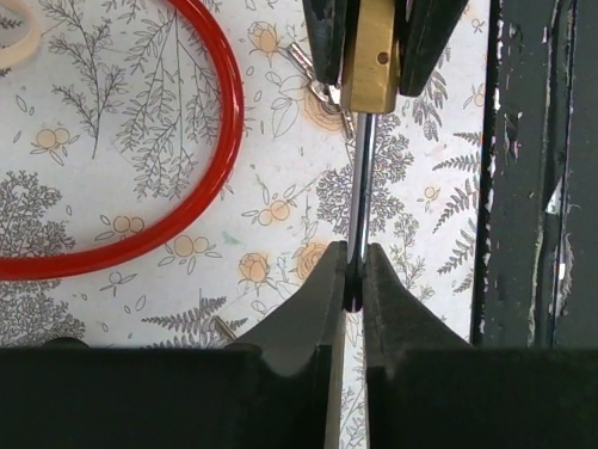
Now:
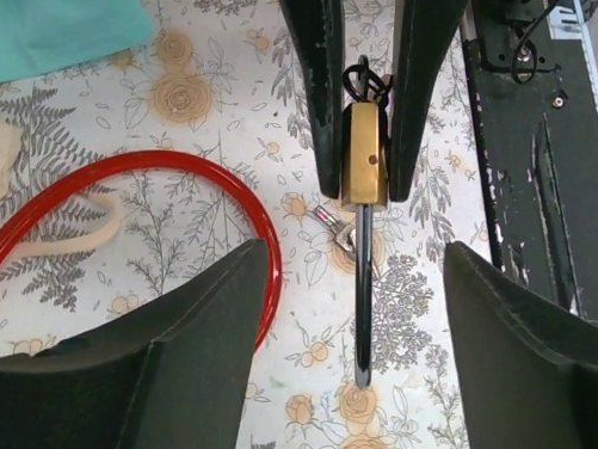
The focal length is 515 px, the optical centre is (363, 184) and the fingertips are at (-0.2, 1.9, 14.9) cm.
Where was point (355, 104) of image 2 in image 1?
out of view
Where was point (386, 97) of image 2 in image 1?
out of view
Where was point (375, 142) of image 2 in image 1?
[388, 36]
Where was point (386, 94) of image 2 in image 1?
out of view
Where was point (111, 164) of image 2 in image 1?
out of view
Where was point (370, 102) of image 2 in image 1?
out of view
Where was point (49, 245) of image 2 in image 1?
out of view
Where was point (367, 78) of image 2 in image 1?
out of view
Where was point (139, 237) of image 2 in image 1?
[67, 58]
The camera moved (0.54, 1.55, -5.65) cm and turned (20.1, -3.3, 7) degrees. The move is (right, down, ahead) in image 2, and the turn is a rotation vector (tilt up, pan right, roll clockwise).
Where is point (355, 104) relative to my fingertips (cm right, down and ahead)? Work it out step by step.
Same point in image 1: out of view, so can't triangulate
Depth by eye ~ 13.1 cm
Right of the camera = (x - centre x) * depth / focal length = (355 - 363) * 13.1 / 515 = -0.2 cm
Down from the camera = (y - centre y) * depth / focal length = (104 - 184) * 13.1 / 515 = -2.0 cm
Offset = (right, down, depth) - fingertips = (-0.2, -2.0, 13.1) - (-0.2, 1.9, 14.9) = (0.0, -3.9, -1.8) cm
Between the fingers? no
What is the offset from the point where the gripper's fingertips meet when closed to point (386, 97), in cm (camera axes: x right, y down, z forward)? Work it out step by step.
Same point in image 1: out of view, so can't triangulate
Depth by eye ~ 13.9 cm
Right of the camera = (x - centre x) * depth / focal length = (386 - 363) * 13.9 / 515 = 0.6 cm
Down from the camera = (y - centre y) * depth / focal length = (97 - 184) * 13.9 / 515 = -2.3 cm
Offset = (right, down, depth) - fingertips = (0.6, -2.3, 13.9) - (-0.2, 1.9, 14.9) = (0.8, -4.2, -1.0) cm
Between the fingers? no
